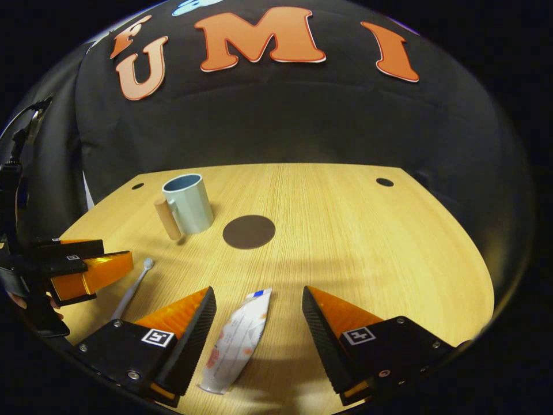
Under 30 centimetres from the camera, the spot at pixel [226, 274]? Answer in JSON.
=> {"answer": true}
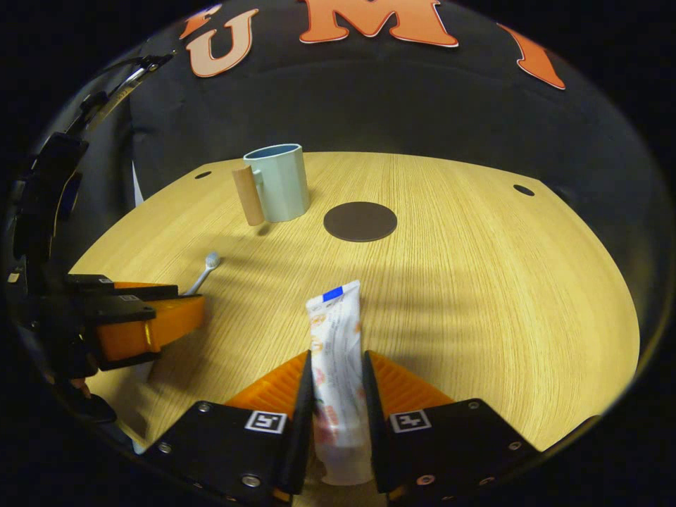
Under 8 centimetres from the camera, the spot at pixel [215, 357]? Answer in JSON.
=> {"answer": false}
